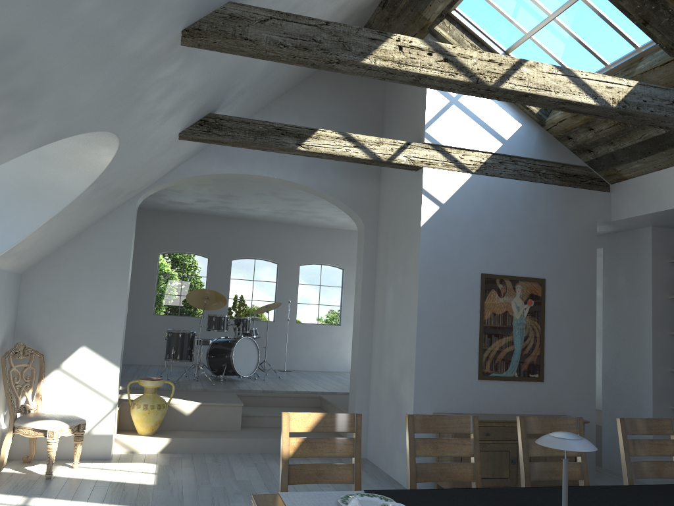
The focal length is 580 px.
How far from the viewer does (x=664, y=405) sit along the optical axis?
6.28 metres

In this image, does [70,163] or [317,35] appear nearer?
[317,35]

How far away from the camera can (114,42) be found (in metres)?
2.88

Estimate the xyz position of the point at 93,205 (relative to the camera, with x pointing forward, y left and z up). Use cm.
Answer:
(540, 225, 44)

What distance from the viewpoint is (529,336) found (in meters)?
5.91

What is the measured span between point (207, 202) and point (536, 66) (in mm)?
7239

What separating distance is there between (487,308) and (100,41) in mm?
4308

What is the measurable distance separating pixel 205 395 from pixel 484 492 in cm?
535

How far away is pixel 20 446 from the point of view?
573 cm

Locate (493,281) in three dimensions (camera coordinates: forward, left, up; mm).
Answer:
(5871, -1579, -281)

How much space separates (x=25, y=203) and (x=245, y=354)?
5005mm

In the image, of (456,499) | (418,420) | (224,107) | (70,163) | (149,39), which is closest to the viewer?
(456,499)

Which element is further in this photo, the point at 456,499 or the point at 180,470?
the point at 180,470

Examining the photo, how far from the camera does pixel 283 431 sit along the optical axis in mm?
3211

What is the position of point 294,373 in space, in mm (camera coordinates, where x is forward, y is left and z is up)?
(11014, 801, -2267)

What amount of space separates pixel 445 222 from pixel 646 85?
2.18 meters

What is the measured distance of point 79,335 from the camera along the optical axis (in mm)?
5971

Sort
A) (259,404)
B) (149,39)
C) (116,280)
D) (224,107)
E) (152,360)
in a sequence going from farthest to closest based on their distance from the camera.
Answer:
(152,360)
(259,404)
(116,280)
(224,107)
(149,39)

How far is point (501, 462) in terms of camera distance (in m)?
5.33

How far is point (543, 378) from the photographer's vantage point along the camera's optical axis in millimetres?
5906

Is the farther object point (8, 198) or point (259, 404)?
point (259, 404)

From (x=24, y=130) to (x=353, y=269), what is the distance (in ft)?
30.9

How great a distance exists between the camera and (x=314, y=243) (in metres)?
12.1
